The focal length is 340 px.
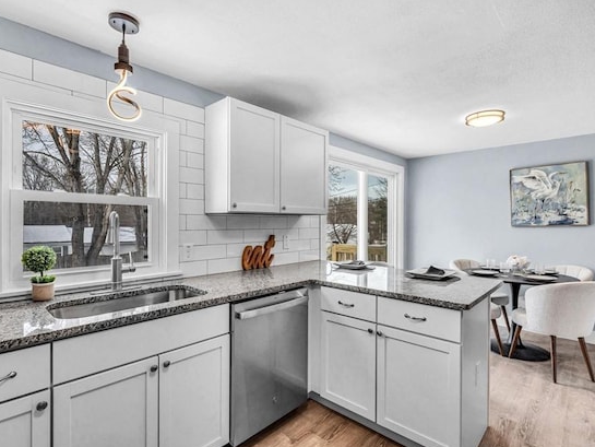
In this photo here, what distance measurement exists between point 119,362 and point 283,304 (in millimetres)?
907

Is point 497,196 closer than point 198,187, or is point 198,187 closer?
point 198,187

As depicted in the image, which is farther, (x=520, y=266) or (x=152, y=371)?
(x=520, y=266)

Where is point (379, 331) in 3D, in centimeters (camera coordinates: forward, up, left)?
(191, -61, -47)

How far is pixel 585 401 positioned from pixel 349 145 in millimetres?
2999

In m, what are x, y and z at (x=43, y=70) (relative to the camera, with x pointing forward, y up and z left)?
(1.76, 0.80, 1.33)

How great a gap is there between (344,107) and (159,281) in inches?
79.0

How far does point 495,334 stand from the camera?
346 cm

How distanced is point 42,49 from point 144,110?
22.2 inches

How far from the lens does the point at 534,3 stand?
1515 mm

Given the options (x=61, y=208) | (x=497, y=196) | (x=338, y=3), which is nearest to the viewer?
(x=338, y=3)

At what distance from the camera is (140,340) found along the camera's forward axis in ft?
4.77

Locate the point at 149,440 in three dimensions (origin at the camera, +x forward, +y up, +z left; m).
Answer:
(1.49, -0.96, 0.66)

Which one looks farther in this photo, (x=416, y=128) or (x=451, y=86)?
(x=416, y=128)

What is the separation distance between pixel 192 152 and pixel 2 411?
1.72 metres

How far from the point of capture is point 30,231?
5.86 feet

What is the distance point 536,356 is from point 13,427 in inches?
149

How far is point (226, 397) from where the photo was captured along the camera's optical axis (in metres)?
1.78

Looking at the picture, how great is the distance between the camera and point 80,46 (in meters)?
1.89

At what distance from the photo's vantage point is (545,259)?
391cm

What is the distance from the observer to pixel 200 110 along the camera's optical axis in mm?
2448

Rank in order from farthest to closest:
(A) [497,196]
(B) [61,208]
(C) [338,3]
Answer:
(A) [497,196] > (B) [61,208] > (C) [338,3]

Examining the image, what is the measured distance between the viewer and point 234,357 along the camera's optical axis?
1793 mm
